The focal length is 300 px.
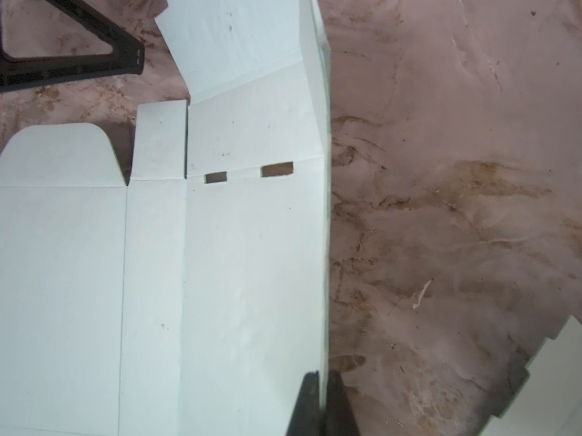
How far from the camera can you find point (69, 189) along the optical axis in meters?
0.204

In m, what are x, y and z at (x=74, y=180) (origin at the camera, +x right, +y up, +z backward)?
(-0.135, 0.022, -0.205)

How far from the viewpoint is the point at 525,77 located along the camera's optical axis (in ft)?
0.555

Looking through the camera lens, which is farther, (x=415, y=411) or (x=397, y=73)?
(x=397, y=73)

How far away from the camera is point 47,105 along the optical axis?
0.760 feet

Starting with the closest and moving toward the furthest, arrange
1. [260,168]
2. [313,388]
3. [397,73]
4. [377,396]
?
[313,388] → [260,168] → [377,396] → [397,73]

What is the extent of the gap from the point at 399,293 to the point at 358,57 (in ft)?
0.471

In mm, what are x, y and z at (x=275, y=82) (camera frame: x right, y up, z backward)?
(-7, 61, -144)

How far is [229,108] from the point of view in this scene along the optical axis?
161 millimetres

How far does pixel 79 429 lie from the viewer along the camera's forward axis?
180mm

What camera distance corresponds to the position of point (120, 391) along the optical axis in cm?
17.6

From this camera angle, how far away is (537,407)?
13.5 centimetres

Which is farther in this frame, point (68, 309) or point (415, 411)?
point (68, 309)

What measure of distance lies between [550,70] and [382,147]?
0.112m

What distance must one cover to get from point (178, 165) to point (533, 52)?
227 mm

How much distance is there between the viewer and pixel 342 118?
0.188 metres

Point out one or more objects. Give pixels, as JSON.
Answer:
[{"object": "long side panel", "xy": [315, 94]}]

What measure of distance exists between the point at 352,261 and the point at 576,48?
0.186 metres
